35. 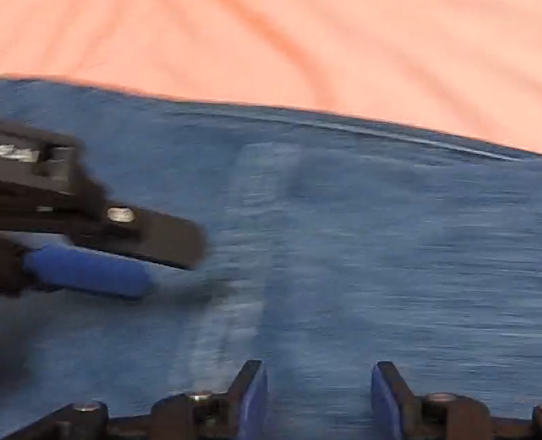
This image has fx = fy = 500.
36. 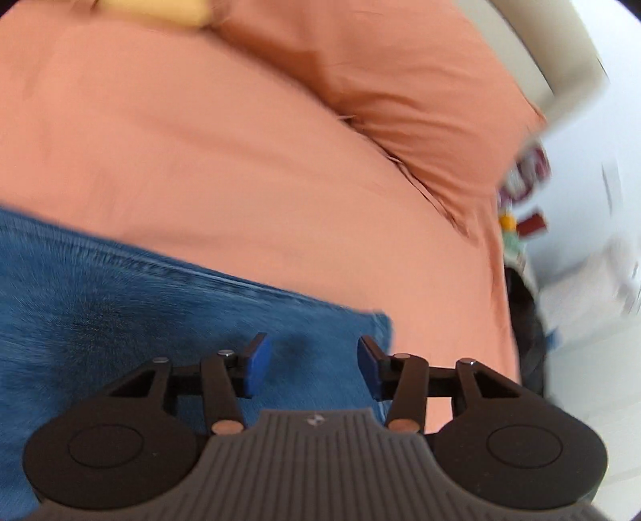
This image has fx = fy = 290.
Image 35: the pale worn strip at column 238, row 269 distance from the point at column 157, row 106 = 16.3 cm
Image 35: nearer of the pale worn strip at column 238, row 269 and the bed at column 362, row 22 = The pale worn strip
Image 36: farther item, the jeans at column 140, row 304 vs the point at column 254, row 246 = The point at column 254, row 246
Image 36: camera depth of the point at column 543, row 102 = 54.4 cm
